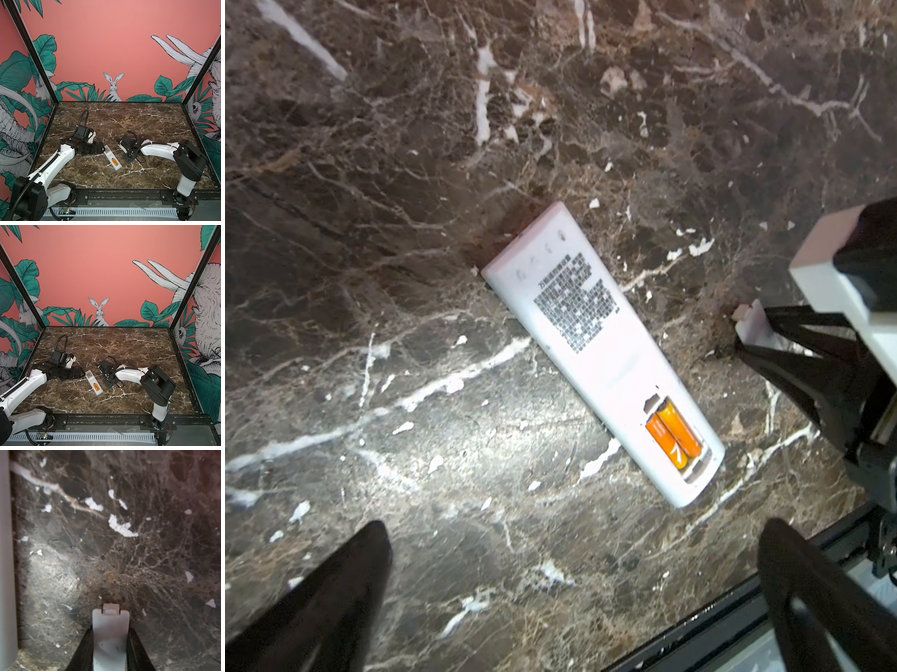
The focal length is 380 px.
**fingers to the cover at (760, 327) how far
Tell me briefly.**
The distance from the fingertips to the cover at (760, 327) is 21.3 cm.

